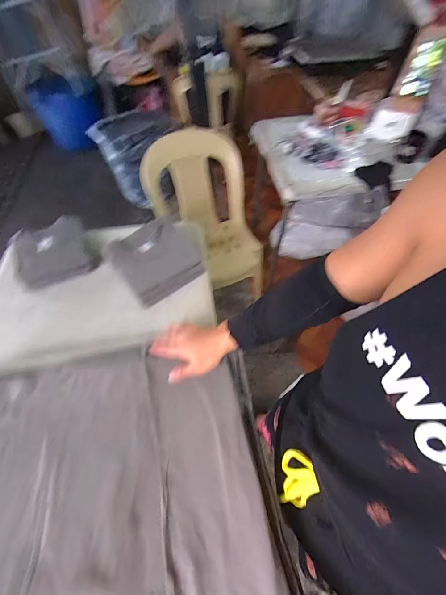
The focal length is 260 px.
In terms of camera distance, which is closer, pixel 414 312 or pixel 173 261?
pixel 414 312

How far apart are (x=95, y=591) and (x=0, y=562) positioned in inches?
5.99

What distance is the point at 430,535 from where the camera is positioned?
0.17 metres

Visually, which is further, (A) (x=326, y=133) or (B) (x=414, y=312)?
(A) (x=326, y=133)

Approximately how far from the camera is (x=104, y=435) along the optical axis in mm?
468

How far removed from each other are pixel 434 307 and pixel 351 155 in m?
1.21

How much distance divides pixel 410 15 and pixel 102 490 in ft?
8.01

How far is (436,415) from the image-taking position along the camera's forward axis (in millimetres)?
165

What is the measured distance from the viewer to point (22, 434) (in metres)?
0.48

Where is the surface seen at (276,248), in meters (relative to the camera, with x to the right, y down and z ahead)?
(0.360, -0.335, 1.766)

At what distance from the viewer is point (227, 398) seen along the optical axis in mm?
485

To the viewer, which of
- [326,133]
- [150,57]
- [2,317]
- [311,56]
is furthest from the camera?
[150,57]

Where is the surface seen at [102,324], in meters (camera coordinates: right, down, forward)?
(-0.322, 0.070, 0.696)

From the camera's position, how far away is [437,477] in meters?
0.17

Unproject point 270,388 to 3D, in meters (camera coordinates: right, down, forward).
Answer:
(0.235, 0.449, 1.300)

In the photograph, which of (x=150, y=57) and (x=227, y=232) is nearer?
(x=227, y=232)

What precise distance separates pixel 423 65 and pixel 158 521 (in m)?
1.58

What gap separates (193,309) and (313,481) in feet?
1.59

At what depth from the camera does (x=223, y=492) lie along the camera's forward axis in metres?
0.42

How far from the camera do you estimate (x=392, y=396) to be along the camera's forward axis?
0.19m

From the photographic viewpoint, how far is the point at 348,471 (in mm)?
243

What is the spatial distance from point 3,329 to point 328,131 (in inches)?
56.67

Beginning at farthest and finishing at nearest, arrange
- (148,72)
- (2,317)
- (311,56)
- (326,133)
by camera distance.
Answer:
(148,72) > (311,56) > (326,133) > (2,317)
